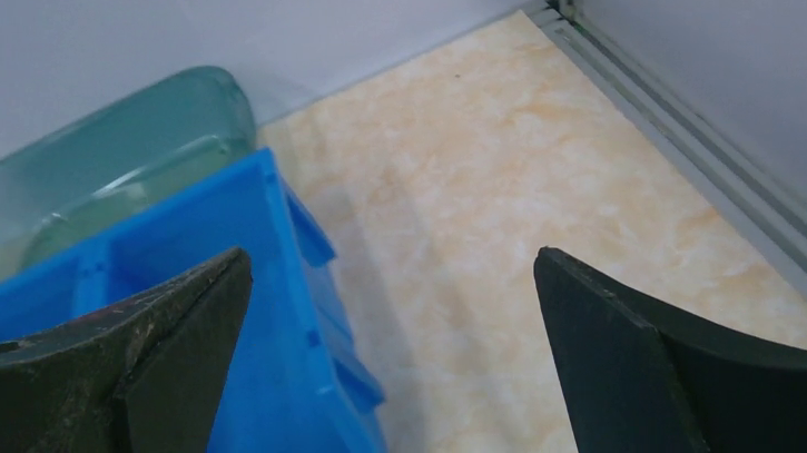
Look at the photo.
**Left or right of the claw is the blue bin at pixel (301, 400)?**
left

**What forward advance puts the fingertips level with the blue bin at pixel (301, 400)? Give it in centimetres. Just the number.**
3.0

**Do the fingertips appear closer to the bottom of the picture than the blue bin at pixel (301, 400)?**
no

